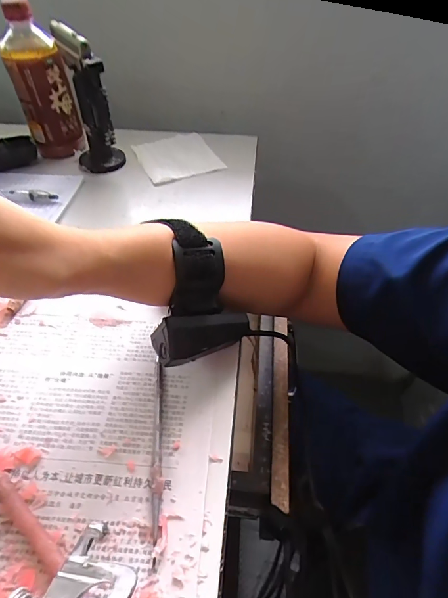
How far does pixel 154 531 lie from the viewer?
217 millimetres

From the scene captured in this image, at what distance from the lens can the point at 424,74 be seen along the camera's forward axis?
0.492 meters

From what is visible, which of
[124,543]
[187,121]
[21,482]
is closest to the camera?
[124,543]

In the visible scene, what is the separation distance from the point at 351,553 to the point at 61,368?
29.1 centimetres

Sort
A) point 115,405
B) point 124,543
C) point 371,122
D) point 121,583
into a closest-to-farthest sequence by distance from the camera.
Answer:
point 121,583 → point 124,543 → point 115,405 → point 371,122

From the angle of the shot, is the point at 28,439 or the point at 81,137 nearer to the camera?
the point at 28,439

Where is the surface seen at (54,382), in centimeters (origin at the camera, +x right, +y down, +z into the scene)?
(-13.1, 6.4, 28.6)

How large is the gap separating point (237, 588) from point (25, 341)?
41.6cm

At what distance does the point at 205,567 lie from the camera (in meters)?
0.206

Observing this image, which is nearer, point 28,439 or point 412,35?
point 28,439

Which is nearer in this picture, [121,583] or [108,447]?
[121,583]

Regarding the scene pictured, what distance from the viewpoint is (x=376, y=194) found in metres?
0.876

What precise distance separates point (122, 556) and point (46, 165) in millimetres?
512

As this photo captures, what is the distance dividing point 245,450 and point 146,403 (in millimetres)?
203

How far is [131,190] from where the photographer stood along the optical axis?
0.482 meters

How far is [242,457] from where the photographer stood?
0.425 meters

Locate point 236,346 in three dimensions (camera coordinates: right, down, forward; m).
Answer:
(0.010, 0.039, 0.302)

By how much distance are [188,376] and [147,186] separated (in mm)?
299

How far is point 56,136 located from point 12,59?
0.311 feet

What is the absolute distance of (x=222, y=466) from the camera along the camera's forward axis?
9.56 inches

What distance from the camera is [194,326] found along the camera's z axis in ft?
0.859

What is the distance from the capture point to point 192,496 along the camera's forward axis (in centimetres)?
23.0

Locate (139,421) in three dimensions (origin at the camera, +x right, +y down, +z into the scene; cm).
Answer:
(-6.0, 8.7, 26.4)
